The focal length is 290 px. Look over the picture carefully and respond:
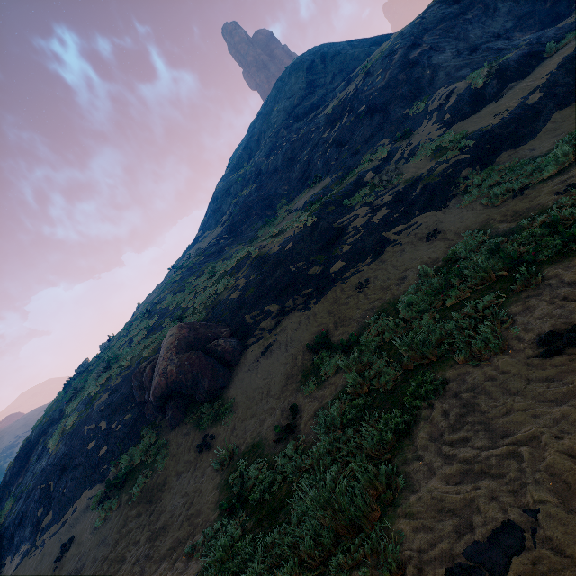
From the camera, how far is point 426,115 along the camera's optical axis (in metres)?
15.9

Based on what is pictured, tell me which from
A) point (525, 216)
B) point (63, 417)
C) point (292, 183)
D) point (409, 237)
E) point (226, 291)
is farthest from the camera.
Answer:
point (292, 183)

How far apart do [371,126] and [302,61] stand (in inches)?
990

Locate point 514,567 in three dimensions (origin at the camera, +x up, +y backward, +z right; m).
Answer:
(-1.53, -1.58, 1.24)

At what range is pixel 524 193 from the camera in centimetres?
747

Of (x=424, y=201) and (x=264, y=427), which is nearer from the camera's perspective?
(x=264, y=427)

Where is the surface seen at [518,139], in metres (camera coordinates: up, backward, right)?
(5.20, -10.11, 8.10)

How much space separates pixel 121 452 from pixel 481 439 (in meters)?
12.7

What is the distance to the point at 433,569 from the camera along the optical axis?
185 centimetres

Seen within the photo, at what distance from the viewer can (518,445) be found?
2365 mm

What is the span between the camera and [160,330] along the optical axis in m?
17.9

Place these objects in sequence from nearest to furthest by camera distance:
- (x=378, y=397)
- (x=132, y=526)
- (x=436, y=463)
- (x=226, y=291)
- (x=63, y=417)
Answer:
1. (x=436, y=463)
2. (x=378, y=397)
3. (x=132, y=526)
4. (x=226, y=291)
5. (x=63, y=417)

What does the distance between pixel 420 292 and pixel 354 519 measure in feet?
17.8

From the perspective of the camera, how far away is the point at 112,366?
17.2 m

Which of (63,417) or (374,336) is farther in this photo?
(63,417)

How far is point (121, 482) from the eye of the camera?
973 centimetres

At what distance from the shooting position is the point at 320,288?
11.4 m

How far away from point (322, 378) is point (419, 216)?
7494 millimetres

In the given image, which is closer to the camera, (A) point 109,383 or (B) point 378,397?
(B) point 378,397

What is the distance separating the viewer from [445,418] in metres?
3.29

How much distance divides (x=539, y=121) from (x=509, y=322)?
10.3m

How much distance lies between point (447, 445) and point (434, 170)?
38.9 ft

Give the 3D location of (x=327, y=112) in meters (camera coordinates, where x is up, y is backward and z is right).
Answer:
(15.74, -25.89, 3.52)
